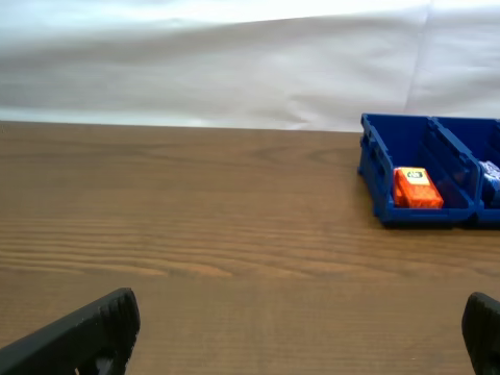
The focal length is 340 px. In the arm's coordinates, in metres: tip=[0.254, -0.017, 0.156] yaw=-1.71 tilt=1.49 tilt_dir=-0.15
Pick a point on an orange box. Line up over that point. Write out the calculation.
Orange box: pixel (416, 192)
Where the gripper would land: below the picture
Gap right in the picture ~ 0.126 m
Gap up in the picture ~ 0.261 m
Picture right, in the arm's axes = (cos(yaw), sin(yaw)) = (cos(-1.71), sin(-1.71)) = (-0.139, -0.990)
Picture up, in the arm's axes = (-sin(yaw), cos(yaw)) = (0.990, -0.139)
Move = gap right * picture right + gap up * picture up = 0.126 * (-0.139, -0.990) + 0.261 * (0.990, -0.139) = (0.241, -0.161) m
New position = tip + move = (0.254, -0.017) + (0.241, -0.161) = (0.495, -0.178) m
Length of the move = sqrt(0.241**2 + (-0.161)**2) = 0.290 m
Lined up before moving (within 0.02 m)? 0.290 >= 0.02, so no
